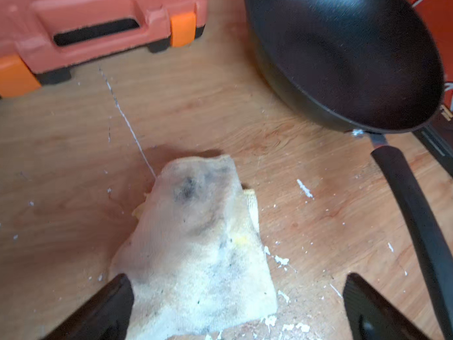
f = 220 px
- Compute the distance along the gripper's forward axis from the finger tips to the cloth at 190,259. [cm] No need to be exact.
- approximately 7 cm
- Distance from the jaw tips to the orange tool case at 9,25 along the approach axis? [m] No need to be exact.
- approximately 0.16 m
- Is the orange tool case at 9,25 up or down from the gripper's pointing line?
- up
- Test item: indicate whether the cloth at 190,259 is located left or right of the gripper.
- left
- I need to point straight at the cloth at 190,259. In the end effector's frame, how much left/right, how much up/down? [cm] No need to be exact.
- left: 4 cm / down: 7 cm
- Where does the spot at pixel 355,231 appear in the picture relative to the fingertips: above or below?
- above
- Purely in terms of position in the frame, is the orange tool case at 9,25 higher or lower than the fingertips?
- higher
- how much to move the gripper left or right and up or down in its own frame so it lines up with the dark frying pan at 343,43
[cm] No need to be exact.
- right: 19 cm / up: 8 cm
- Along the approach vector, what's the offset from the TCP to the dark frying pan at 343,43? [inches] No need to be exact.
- approximately 15 in
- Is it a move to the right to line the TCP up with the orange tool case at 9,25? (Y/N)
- N
